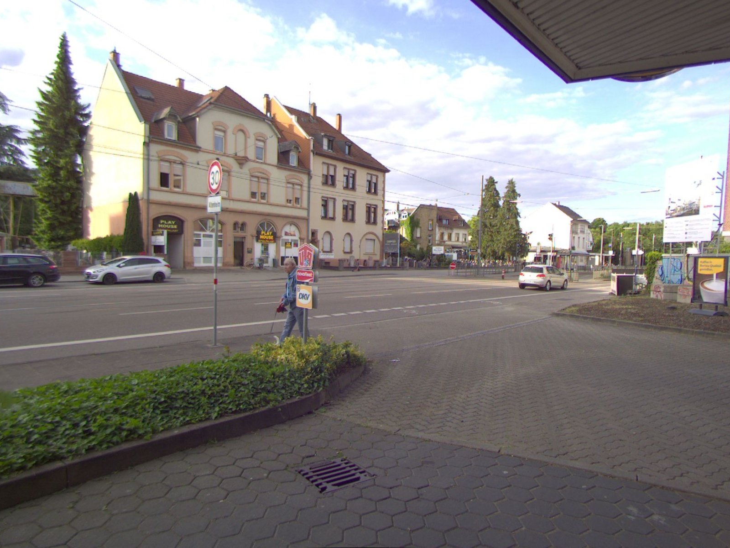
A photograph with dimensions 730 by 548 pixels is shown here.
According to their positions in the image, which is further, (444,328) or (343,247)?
(343,247)

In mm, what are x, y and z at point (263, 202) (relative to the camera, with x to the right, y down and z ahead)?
(-9140, -6220, 40691)

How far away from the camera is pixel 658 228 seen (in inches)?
762

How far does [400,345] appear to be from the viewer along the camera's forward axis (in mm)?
8886

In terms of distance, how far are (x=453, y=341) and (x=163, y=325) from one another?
6.64 metres

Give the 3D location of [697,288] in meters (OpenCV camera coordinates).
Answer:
(9.20, 0.40, 12.42)

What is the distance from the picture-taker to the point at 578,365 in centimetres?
690

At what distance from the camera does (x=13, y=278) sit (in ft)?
67.6

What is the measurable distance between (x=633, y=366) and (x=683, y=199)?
1463 cm

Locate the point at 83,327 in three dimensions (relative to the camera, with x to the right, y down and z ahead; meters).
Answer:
(-6.25, 1.15, 9.98)

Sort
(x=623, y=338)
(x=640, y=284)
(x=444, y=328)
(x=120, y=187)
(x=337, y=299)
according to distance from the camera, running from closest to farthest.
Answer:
1. (x=623, y=338)
2. (x=444, y=328)
3. (x=337, y=299)
4. (x=640, y=284)
5. (x=120, y=187)

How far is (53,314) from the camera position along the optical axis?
11434mm

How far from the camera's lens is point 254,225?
131 ft

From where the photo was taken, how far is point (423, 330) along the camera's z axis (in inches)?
423

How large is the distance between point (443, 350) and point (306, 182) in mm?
38126

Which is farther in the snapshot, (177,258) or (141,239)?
(177,258)

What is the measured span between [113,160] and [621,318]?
36734mm

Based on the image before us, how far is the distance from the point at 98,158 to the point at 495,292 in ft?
111

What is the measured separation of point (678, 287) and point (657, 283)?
4.74 ft

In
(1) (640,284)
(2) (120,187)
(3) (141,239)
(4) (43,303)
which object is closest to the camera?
(4) (43,303)

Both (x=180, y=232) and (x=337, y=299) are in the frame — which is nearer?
(x=337, y=299)

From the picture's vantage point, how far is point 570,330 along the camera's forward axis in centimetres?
1031

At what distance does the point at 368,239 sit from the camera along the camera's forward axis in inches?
2073
